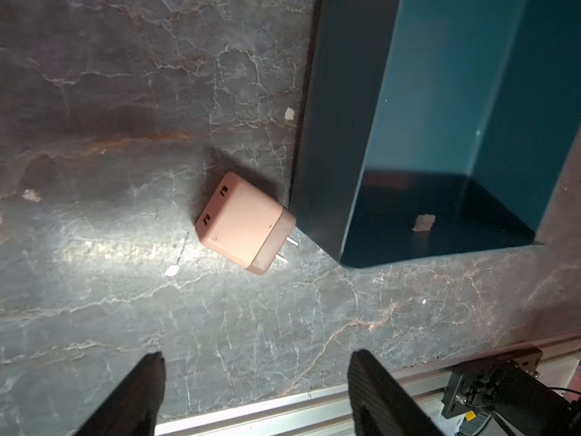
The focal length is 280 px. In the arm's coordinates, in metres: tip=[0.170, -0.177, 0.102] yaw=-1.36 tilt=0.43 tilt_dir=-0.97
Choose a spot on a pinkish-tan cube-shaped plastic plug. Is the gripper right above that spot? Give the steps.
Pinkish-tan cube-shaped plastic plug: at (244, 224)
Spot straight below the gripper: (197, 246)
Offset right in the picture ≈ 0.022 m
Offset up in the picture ≈ 0.020 m
Picture right, in the arm's axes = (cos(yaw), sin(yaw)) = (cos(-1.36), sin(-1.36)) = (0.209, -0.978)
Picture up, in the arm's axes = (-sin(yaw), cos(yaw)) = (0.978, 0.209)
Move = offset right × picture right + offset up × picture up = 0.022 × (0.209, -0.978) + 0.020 × (0.978, 0.209) = (0.024, -0.017) m
Target = tip + move = (0.170, -0.177) + (0.024, -0.017) = (0.194, -0.194) m
Length of the move = √(0.024² + (-0.017)²) = 0.029 m
Lined up (within 0.02 m)? 0.029 ≥ 0.02, so no
